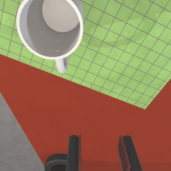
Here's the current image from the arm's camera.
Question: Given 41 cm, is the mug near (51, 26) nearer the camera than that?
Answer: yes

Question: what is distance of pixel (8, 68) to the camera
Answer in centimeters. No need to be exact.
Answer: approximately 31 cm

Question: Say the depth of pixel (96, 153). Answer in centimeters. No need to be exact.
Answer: approximately 44 cm

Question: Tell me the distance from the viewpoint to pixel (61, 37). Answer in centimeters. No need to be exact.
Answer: approximately 25 cm

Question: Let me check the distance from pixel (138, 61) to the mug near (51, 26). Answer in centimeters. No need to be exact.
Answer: approximately 16 cm

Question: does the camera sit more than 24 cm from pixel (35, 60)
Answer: yes

